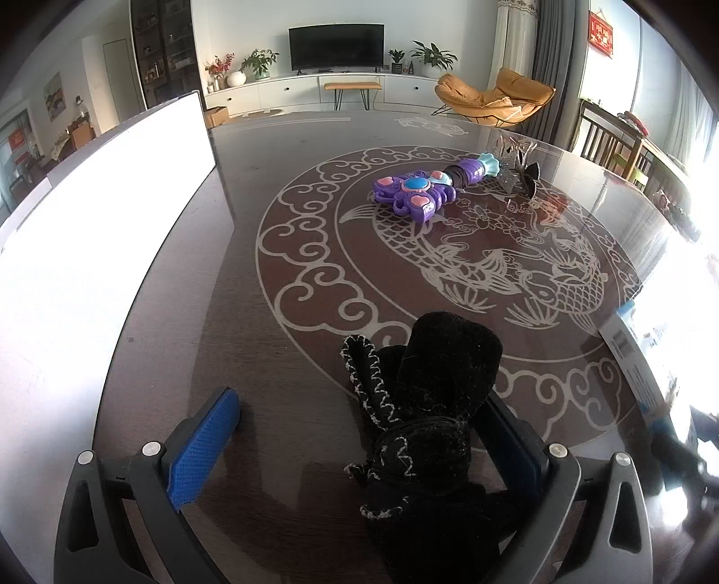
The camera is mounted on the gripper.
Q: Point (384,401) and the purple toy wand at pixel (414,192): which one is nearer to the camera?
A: point (384,401)
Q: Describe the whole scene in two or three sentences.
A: A gripper with two jaws is over a shiny dark table decorated with a round pattern of fish and swirls, and a soft black item with pale stitching is at its right jaw. A purple toy with pink and blue parts lies farther back on the table. Behind it is a bright living room with a low white cabinet, potted plants and a curtained area to the right.
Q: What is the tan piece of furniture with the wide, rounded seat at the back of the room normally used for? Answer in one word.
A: Sitting
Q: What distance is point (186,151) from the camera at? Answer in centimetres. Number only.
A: 20.2
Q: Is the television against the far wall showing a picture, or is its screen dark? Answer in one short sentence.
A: Its screen is dark.
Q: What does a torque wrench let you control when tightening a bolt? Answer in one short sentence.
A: It lets you control how much turning force is applied to the bolt.
